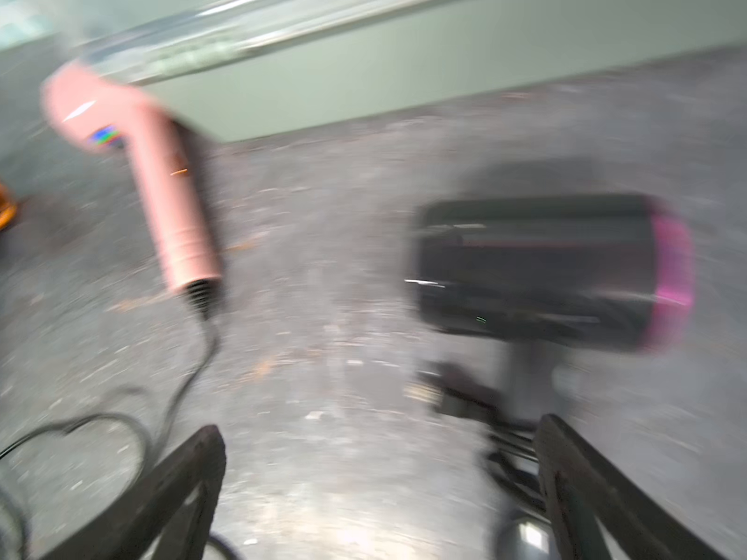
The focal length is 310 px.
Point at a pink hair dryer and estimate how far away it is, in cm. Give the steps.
Position in the image: (97, 111)
Opposite edges: (68, 63), (220, 275)
Size in pixels = √((220 - 68)² + (275 - 63)²) = 261 px
Physical size ≈ 22.6 cm
Depth = focal length × physical size / size in pixels = 310 × 22.6 / 261 = 26.8 cm
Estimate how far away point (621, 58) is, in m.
0.201
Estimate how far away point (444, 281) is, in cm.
15.4
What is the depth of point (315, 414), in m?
0.230
